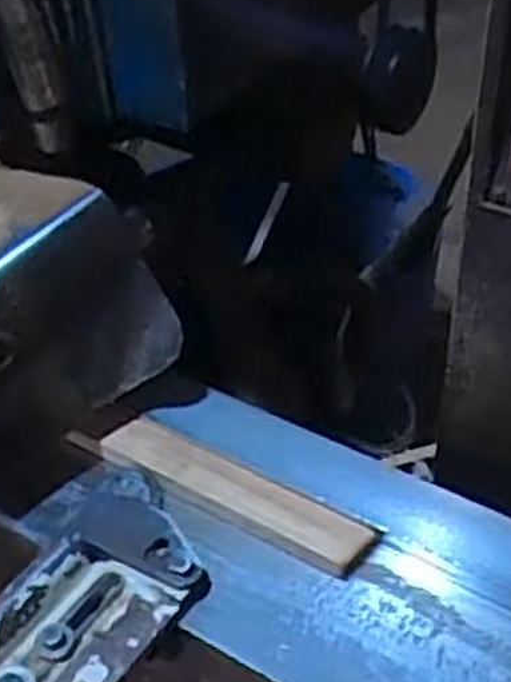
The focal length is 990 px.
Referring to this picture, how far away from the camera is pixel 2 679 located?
0.65 metres

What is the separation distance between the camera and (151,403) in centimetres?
82.8

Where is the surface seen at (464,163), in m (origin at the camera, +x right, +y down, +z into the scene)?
(0.290, -0.243, 1.422)

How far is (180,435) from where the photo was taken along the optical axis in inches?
31.84

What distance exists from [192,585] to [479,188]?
34.0 centimetres

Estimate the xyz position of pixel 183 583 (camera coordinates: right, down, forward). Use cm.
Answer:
(-5.3, 17.7, 70.1)

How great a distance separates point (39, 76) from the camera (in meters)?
0.80

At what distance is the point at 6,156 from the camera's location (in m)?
0.83

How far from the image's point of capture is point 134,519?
29.81 inches

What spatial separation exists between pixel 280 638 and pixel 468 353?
10.28 inches

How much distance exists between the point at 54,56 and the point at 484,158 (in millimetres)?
355

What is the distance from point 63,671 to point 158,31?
0.51 meters

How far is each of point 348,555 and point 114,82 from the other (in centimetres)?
45.0

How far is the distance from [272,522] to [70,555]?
156mm

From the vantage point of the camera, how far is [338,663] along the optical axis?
0.67 metres

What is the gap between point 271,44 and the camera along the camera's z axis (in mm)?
1114

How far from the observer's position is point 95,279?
2.464 feet

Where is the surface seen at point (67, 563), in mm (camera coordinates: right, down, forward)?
(-140, 165, 712)
